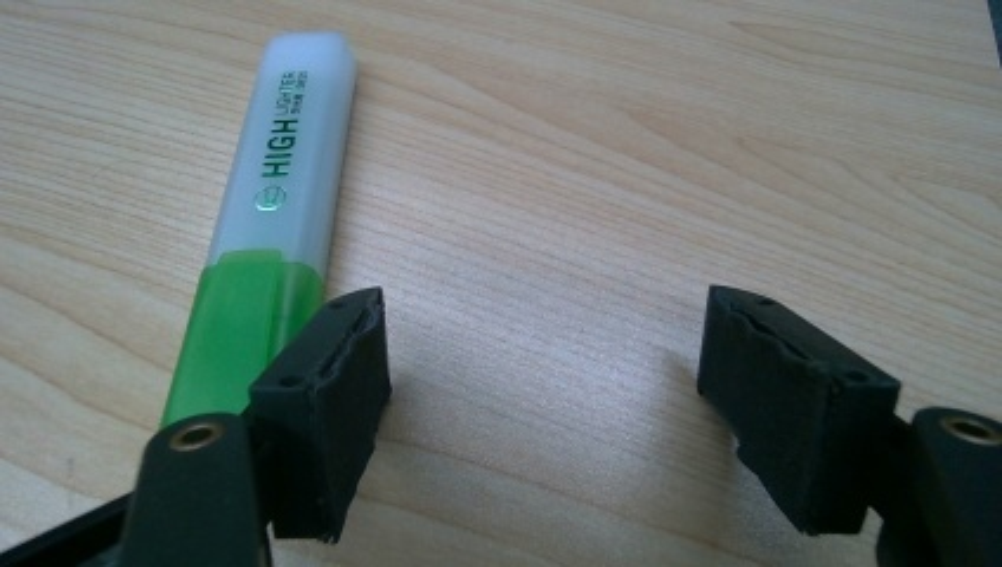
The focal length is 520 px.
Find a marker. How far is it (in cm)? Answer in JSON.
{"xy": [258, 296], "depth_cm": 10.0}
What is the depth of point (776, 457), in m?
0.071
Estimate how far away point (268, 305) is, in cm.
9.9
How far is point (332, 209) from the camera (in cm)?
12.4
